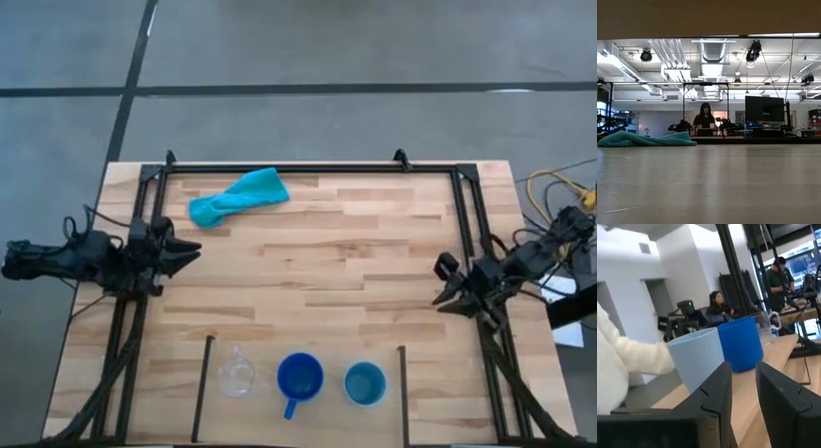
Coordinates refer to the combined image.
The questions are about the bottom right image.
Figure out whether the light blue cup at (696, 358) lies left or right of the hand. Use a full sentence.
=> To center on the light blue cup at (696, 358), the arm must translate left.
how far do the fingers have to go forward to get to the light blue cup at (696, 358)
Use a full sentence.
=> The forward offset of the light blue cup at (696, 358) from the gripper's fingertips along the tool axis is 141 mm.
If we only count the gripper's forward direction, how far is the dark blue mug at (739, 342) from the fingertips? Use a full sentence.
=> Measured along the approach axis, the fingertips are short of the dark blue mug at (739, 342) by 238 mm.
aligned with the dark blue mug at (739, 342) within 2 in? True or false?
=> False.
